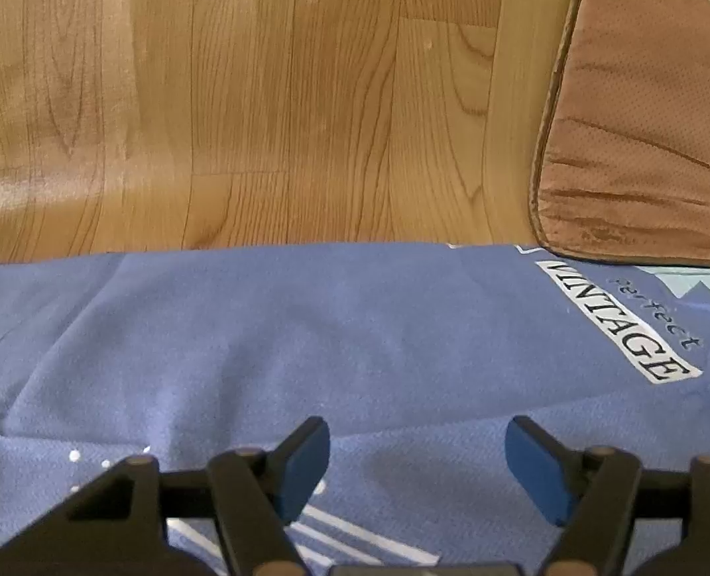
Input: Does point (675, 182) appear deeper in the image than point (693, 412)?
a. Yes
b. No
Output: a.
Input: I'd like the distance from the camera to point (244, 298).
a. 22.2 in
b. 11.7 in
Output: b.
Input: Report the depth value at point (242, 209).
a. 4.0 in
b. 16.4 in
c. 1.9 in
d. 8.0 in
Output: b.
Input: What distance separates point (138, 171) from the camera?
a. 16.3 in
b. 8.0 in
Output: a.
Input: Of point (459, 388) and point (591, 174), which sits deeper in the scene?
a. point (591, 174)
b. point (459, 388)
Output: a.
